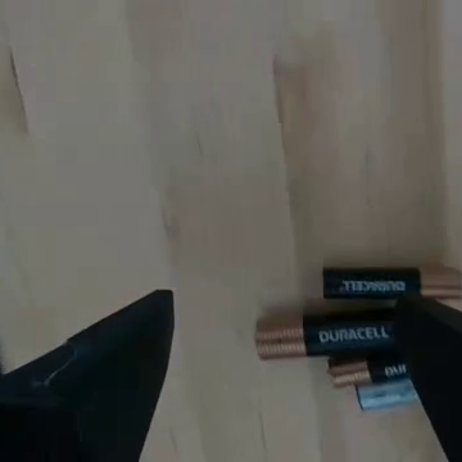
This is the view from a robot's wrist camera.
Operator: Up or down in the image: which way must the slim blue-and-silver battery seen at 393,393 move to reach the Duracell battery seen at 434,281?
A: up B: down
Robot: A
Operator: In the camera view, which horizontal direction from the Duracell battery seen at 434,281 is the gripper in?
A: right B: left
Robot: B
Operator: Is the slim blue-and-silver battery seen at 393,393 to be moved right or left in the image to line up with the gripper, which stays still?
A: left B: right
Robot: A
